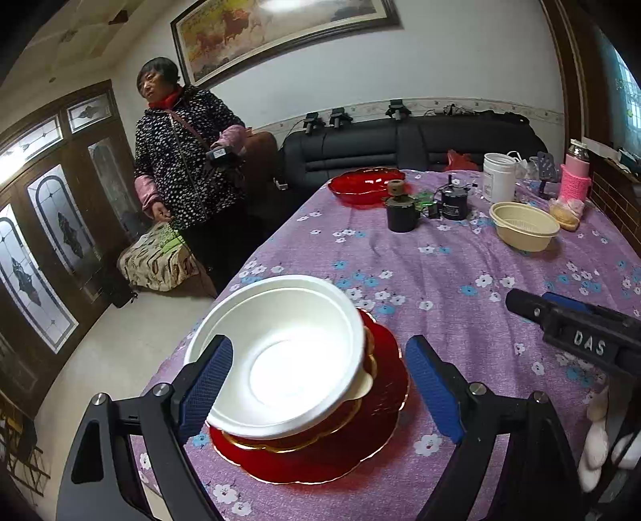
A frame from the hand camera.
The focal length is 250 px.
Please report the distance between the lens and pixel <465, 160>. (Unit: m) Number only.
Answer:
0.99
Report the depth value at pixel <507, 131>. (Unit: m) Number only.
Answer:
1.00
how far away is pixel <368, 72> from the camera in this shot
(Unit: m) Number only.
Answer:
1.25
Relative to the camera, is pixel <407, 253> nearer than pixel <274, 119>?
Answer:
yes
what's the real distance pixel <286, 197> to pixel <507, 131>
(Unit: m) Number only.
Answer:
1.53
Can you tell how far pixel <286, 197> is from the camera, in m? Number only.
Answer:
1.57
